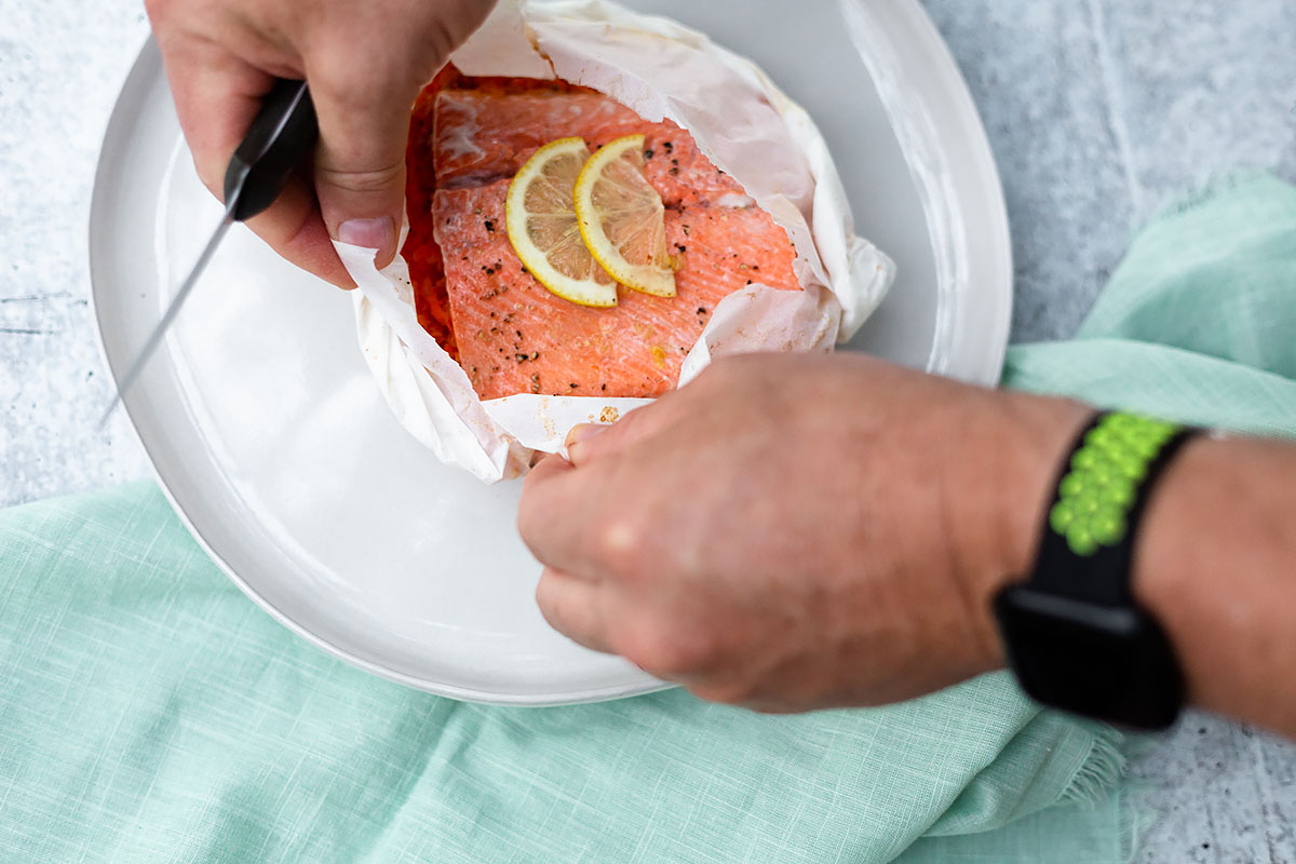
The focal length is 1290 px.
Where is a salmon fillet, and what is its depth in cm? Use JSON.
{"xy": [543, 320], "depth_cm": 44.1}
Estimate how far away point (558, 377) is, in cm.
43.9
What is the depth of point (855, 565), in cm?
27.3
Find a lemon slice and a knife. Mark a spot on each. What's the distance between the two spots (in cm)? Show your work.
Lemon slice: pixel (555, 226), depth ≈ 43.8 cm
Knife: pixel (244, 193), depth ≈ 35.3 cm
Difference in the image plane ≈ 7.9 cm
Depth difference = 43.8 - 35.3 = 8.5 cm
Total distance = √(difference in the image plane² + depth difference²) = √(7.9² + 8.5²) = 11.6 cm
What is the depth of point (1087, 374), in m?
0.463
